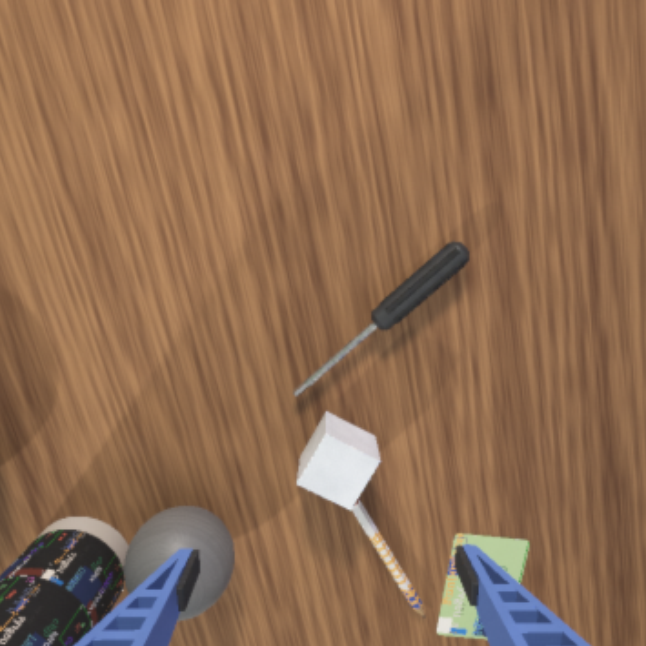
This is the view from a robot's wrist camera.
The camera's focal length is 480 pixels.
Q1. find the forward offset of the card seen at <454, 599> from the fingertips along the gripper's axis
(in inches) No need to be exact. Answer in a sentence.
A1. The approach-axis offset between the TCP and the card seen at <454, 599> is 6 in.

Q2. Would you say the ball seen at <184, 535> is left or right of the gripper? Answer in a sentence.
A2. Measured against the claw, the ball seen at <184, 535> lies left.

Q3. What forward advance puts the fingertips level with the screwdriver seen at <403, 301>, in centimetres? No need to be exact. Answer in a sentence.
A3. To be level with the screwdriver seen at <403, 301>, the gripper must still advance 13 cm.

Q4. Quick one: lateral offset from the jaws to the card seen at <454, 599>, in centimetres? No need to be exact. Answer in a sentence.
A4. The side-to-side move that centers the gripper on the card seen at <454, 599> is 9 cm to the right.

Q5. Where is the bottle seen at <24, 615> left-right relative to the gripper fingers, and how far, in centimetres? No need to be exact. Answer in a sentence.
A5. Measured sideways from the fingers, the position of the bottle seen at <24, 615> is 16 cm to the left.

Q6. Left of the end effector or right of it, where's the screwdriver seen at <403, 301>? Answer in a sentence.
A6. With the gripper as reference, the screwdriver seen at <403, 301> sits to the right.

